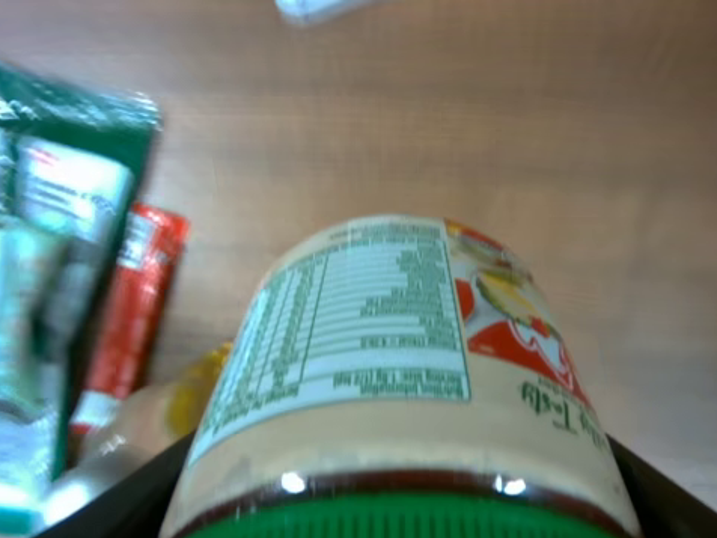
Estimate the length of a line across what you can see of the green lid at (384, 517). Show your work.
True span ≈ 4.0 cm
Endpoints: (226, 517), (573, 517)
Apparent span = 573 − 226 = 347 px
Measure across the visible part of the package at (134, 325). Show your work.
True span ≈ 3.3 cm
Endpoints: (104, 317), (155, 331)
Apparent span = √((155 − 104)² + (331 − 317)²) = 53 px
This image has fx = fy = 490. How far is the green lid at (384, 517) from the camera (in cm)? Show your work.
Distance from the camera = focal length × true span / apparent span = 490 × 4.0 / 347 = 5.6 cm
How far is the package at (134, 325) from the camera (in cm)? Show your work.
Distance from the camera = focal length × true span / apparent span = 490 × 3.3 / 53 = 30.5 cm
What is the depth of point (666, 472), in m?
0.317
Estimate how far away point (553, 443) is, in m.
0.063
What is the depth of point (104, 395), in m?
0.309
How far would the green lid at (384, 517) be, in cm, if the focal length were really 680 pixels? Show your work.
Distance from the camera = focal length × true span / apparent span = 680 × 4.0 / 347 = 7.8 cm
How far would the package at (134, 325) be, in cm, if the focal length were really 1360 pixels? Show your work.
Distance from the camera = focal length × true span / apparent span = 1360 × 3.3 / 53 = 84.7 cm
